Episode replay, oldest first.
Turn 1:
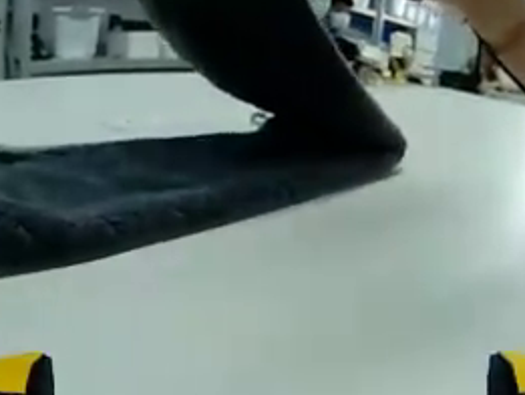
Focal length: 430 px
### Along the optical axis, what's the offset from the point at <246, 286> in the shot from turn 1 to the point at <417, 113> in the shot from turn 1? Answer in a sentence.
Along the depth axis, the point at <417, 113> in the shot from turn 1 lies beyond the point at <246, 286> in the shot from turn 1 by 67.7cm.

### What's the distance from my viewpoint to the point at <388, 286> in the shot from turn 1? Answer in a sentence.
The camera's distance to the point at <388, 286> in the shot from turn 1 comes out to 22.2cm.

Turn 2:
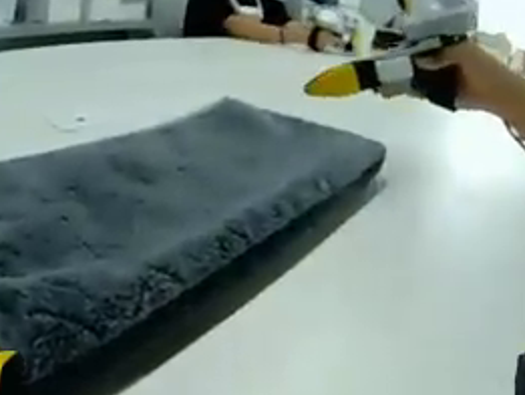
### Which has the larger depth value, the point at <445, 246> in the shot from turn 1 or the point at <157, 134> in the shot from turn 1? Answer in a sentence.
Looking at the point at <445, 246> in the shot from turn 1 and the point at <157, 134> in the shot from turn 1, the one further back is the point at <157, 134> in the shot from turn 1.

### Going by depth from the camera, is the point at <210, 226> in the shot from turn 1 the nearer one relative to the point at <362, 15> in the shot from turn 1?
Yep.

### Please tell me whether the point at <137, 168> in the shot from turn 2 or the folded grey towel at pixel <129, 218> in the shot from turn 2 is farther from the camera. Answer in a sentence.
Looking at the point at <137, 168> in the shot from turn 2 and the folded grey towel at pixel <129, 218> in the shot from turn 2, the one further back is the point at <137, 168> in the shot from turn 2.

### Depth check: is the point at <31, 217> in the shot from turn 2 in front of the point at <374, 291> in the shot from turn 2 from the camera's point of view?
Yep.

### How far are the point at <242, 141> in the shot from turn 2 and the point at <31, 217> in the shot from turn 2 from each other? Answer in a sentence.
The segment joining the point at <242, 141> in the shot from turn 2 and the point at <31, 217> in the shot from turn 2 has a length of 18.6cm.

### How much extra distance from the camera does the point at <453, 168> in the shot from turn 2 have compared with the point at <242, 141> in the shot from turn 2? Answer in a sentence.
Along the optical axis, the point at <453, 168> in the shot from turn 2 is offset behind the point at <242, 141> in the shot from turn 2 by 11.7cm.

